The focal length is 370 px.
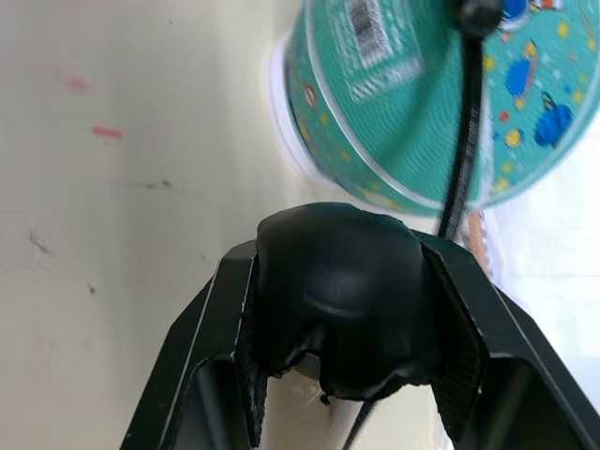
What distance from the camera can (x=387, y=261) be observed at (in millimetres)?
69

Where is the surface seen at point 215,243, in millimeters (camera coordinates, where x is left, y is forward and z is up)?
(42, 180, -11)

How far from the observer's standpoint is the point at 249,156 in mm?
207

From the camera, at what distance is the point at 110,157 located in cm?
14.5

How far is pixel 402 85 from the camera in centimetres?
14.8

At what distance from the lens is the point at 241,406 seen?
0.200 ft

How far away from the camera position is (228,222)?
7.40 inches

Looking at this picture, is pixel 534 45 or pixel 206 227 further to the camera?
pixel 206 227

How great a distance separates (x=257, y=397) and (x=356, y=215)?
0.041 metres

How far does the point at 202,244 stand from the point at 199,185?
2.9 centimetres

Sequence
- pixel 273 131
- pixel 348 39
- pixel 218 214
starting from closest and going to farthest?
1. pixel 348 39
2. pixel 218 214
3. pixel 273 131

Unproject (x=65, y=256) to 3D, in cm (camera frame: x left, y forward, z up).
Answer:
(8.4, 12.9, -1.2)

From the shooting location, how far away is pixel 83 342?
130 mm

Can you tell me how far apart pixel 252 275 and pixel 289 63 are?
0.553 ft

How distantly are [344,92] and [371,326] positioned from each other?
12.4cm

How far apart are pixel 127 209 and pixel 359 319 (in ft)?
0.393

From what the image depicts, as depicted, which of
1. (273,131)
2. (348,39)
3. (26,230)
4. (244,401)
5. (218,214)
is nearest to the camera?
(244,401)

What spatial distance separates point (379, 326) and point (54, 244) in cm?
11.9

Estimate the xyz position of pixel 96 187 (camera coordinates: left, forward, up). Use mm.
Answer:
(79, 140, 13)

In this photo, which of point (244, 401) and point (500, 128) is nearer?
point (244, 401)

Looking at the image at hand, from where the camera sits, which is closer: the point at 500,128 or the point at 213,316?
the point at 213,316

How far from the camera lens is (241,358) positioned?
61 mm

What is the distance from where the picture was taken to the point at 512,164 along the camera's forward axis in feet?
0.544
